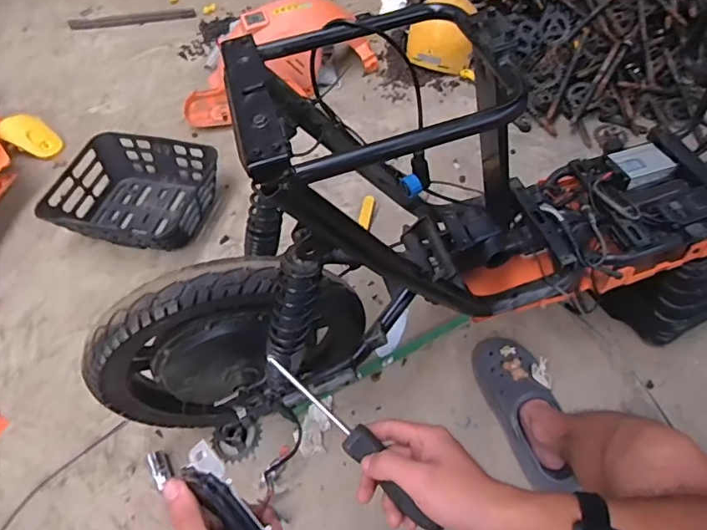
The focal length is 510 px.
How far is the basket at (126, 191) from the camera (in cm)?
117.9
